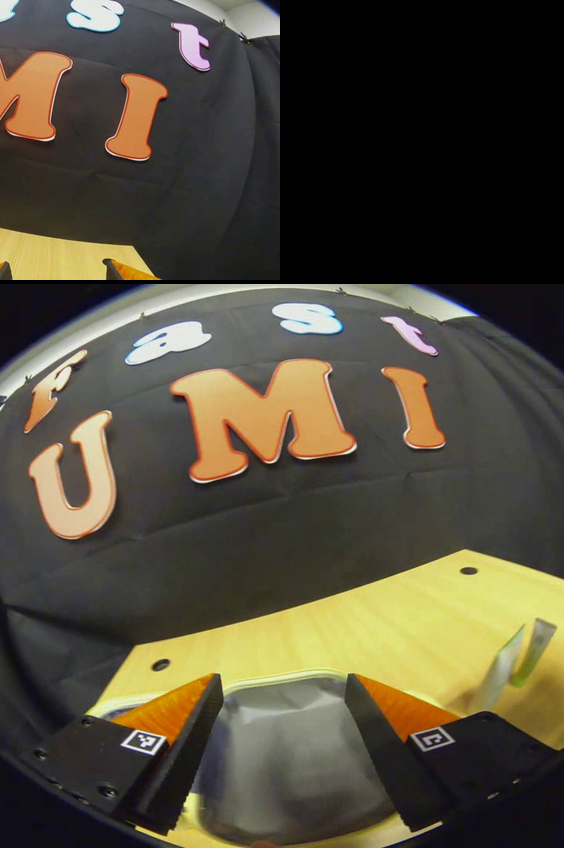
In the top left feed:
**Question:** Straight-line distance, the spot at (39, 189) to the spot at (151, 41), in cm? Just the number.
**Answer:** 69.5

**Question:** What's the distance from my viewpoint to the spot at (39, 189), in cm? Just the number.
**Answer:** 52.0

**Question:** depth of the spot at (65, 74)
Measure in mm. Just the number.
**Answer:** 529

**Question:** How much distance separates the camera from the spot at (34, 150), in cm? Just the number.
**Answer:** 50.4

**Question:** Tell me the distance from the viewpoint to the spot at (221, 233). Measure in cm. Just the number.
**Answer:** 85.5

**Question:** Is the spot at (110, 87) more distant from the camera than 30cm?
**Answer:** yes

